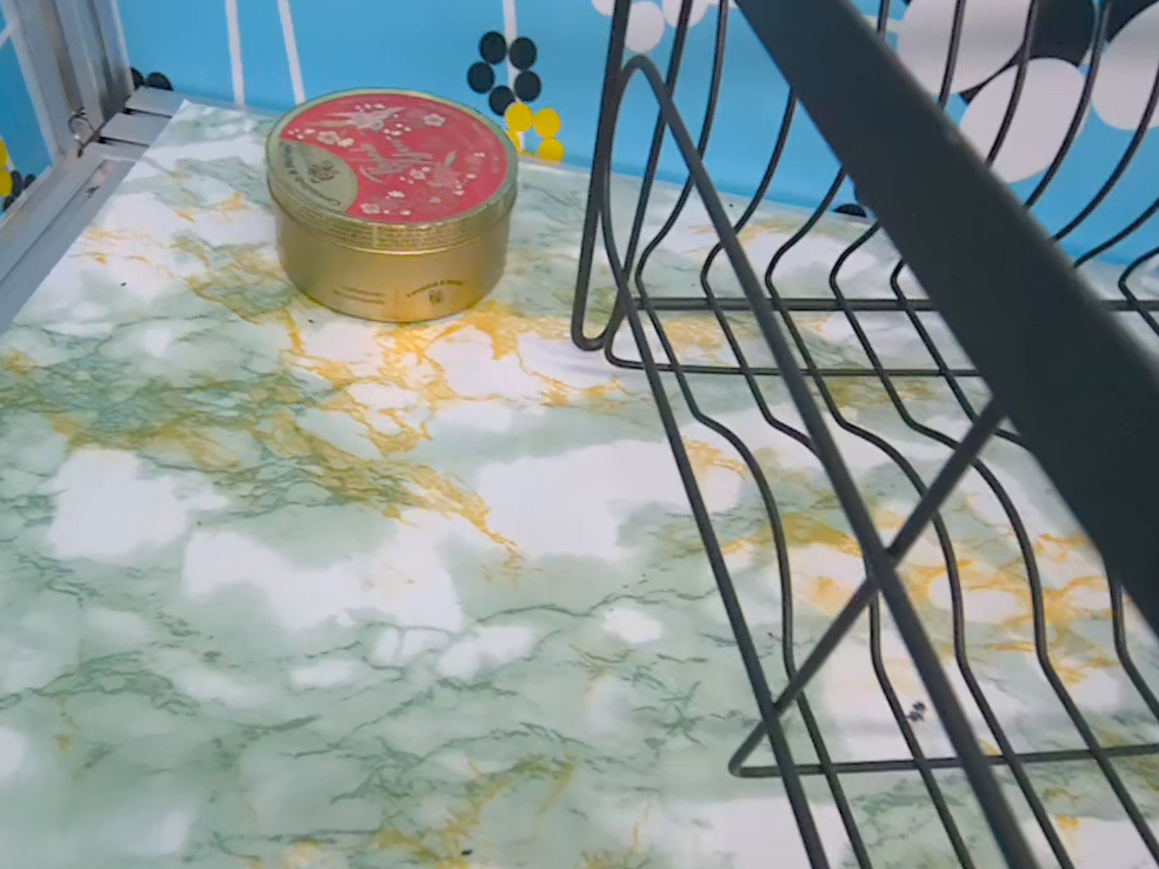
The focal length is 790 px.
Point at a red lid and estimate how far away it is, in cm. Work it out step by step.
Position in the image: (392, 198)
Opposite edges: (282, 157), (510, 157)
Apparent size = 510 - 282 = 228 px
Real size: about 8.8 cm
Distance = focal length * real size / apparent size = 790 * 8.8 / 228 = 30.5 cm
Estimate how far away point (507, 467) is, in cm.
27.1
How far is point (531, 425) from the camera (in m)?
0.284
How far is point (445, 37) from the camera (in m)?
0.396
